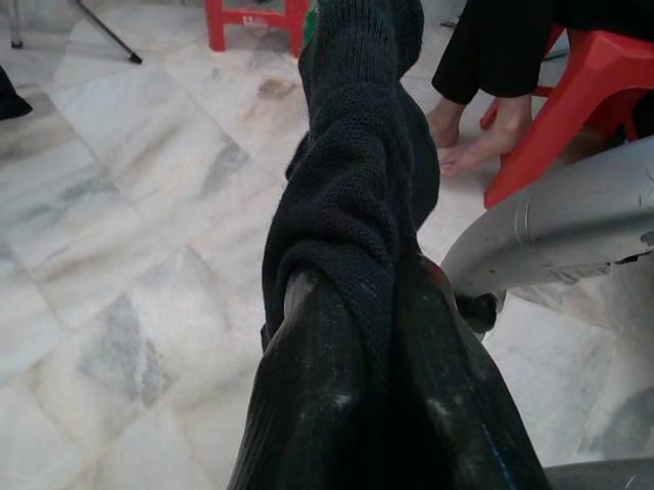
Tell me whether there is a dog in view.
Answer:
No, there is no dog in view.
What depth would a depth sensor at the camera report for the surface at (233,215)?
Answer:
1028 millimeters.
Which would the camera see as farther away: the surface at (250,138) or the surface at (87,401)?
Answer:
The surface at (250,138).
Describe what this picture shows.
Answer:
Two black gripper fingers hold a dark knitted fabric item above a pale marble-look floor, with red plastic furniture and a person's bare feet in the background.
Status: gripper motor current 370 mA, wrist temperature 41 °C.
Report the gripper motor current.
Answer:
370 mA
